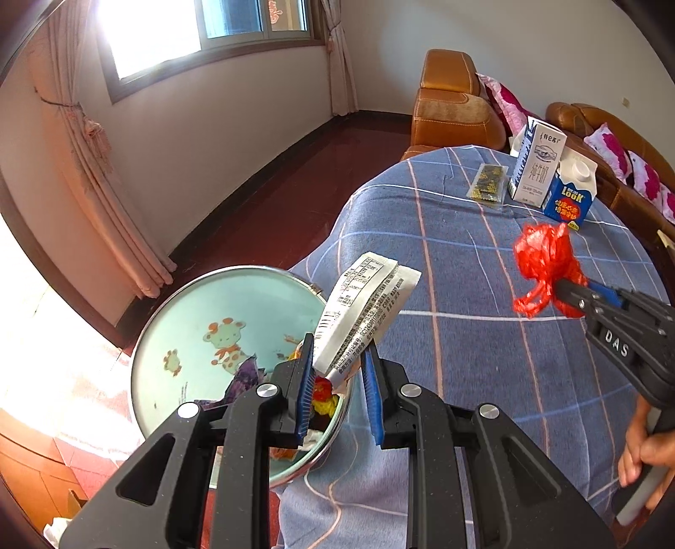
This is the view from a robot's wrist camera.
Along the horizontal axis of the image, is the light-blue enamel basin near (203, 313) left or right of the white printed wrapper? left
Is the measured width of the white printed wrapper above 6 centimetres? no
If the light-blue enamel basin near (203, 313) stays put, does the white printed wrapper need a nudge closer to the camera or farther from the camera to meet it? farther
